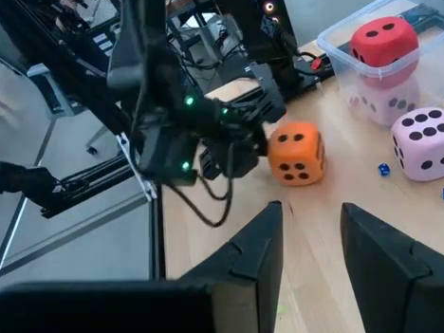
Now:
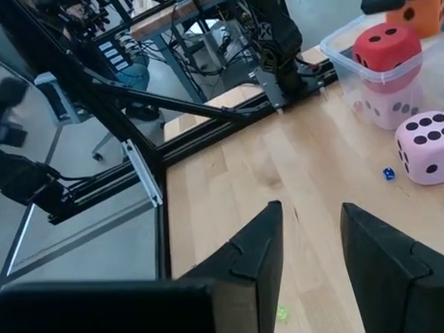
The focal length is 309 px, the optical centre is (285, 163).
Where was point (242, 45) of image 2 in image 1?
[238, 39]
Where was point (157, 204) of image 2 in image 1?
[152, 198]
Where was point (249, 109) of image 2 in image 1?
[244, 103]
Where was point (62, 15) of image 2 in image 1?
[55, 6]
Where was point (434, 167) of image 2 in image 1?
[429, 163]
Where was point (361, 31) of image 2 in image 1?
[359, 26]
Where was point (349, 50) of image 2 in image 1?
[346, 45]
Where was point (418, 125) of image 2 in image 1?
[414, 121]
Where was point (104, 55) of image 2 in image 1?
[99, 47]
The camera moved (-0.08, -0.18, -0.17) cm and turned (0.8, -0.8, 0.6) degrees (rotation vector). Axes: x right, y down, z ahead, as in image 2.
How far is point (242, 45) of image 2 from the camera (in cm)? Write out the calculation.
Match in image 1: (238, 39)
Lens distortion: small
Corrected for the turn = (238, 39) rotated by (-0.8, 0.8, -0.6) degrees = (241, 45)
Parallax in x = 241 - 242 = -1 px, too small to triangulate
Depth by eye: about 250.4 cm
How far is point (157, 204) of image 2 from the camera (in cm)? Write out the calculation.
Match in image 1: (152, 198)
Lens distortion: small
Corrected for the turn = (152, 198) rotated by (-0.8, 0.8, -0.6) degrees = (157, 204)
Parallax in x = 157 - 157 = 0 px, too small to triangulate
Depth by eye: about 63.2 cm
